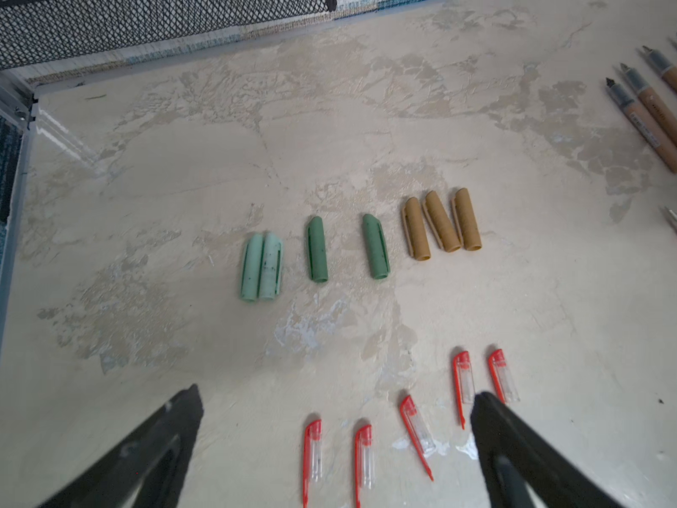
Query: distance from camera to pixel 6,271? Measure in millimeters.
Result: ~274 millimeters.
Query: Estimate the distance that separates pixel 657,190 and the marker barrels at 658,110. Measure in millimeters.
Result: ~95 millimeters.
Query: please estimate depth for the marker barrels at 658,110
Measure in millimeters.
Result: ~312 millimeters.
Query: what depth is pixel 325,188 at
Measure in millimeters.
Result: ~293 millimeters.
